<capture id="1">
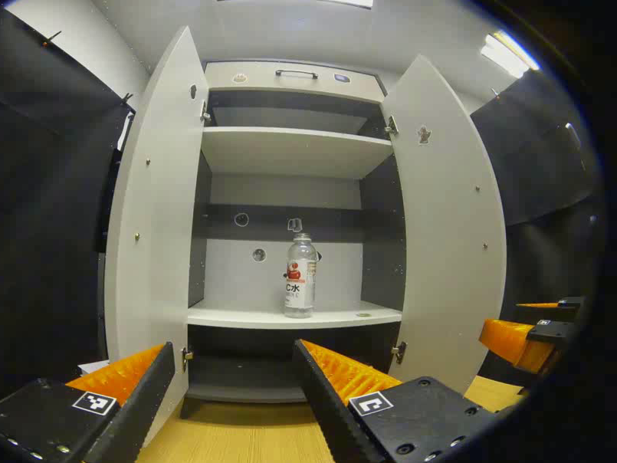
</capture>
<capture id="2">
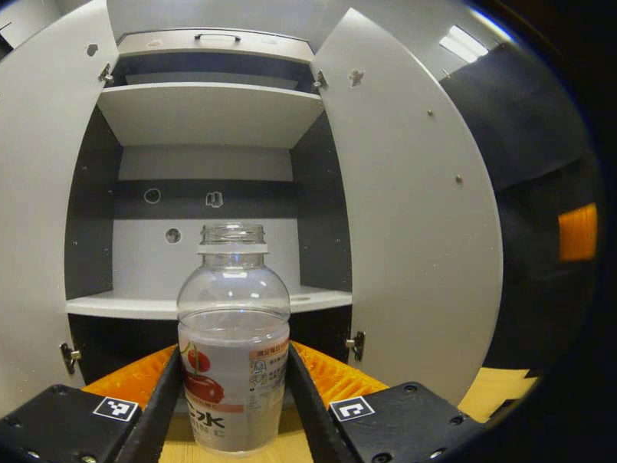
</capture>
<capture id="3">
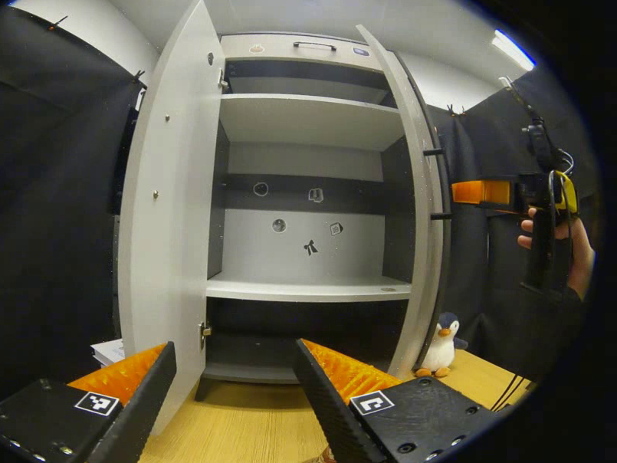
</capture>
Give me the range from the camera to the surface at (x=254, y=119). 52.2cm.
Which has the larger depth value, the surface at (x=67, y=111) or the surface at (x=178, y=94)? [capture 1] The surface at (x=67, y=111).
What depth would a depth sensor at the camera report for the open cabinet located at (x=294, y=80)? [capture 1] 52.9cm.
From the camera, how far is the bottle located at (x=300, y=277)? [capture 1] 48.0cm.
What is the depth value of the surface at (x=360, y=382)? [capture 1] 9.5cm.
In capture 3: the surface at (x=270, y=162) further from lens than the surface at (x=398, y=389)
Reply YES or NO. YES.
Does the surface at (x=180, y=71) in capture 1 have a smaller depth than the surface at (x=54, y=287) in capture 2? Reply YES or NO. NO.
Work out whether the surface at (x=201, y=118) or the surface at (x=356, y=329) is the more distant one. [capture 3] The surface at (x=356, y=329).
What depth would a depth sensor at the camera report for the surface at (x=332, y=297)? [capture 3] 42.9cm.
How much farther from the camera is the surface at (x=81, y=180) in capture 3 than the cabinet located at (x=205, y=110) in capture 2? 13.2cm.
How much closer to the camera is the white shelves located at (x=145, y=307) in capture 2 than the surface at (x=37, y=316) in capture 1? 8.7cm.
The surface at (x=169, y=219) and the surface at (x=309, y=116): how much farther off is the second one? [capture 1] 34.2cm.
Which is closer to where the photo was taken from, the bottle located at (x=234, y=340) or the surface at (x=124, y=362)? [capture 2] The bottle located at (x=234, y=340).
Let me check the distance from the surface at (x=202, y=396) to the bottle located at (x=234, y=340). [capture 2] 4.6cm.
